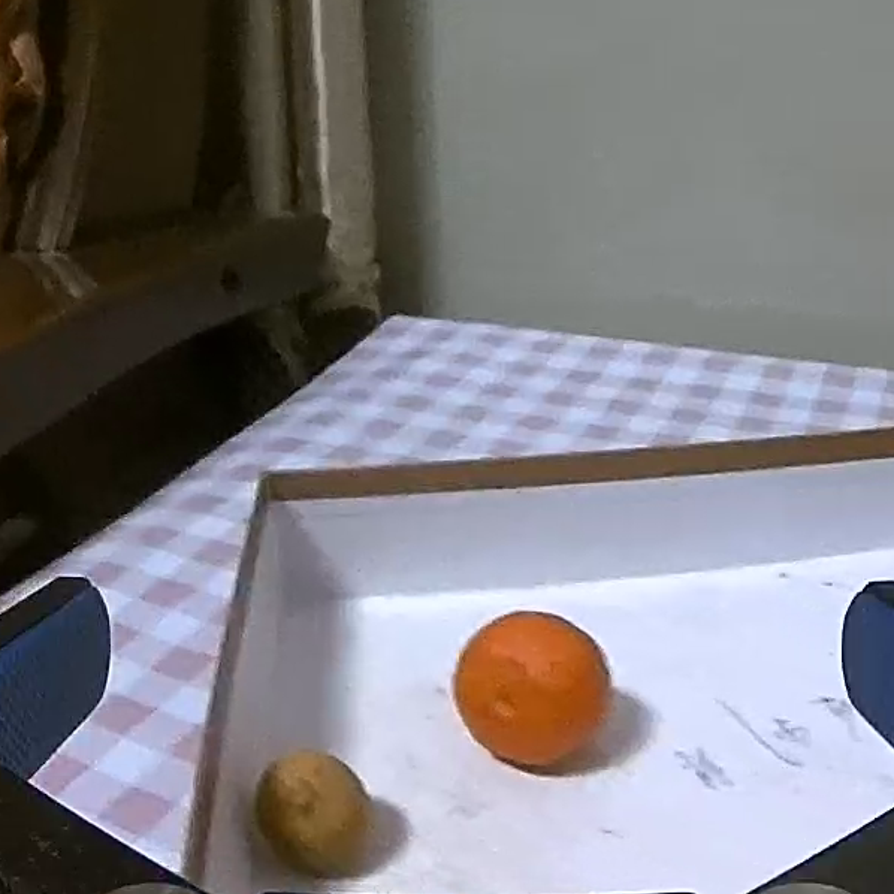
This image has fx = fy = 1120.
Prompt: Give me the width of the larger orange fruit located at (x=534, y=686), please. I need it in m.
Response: 0.038 m

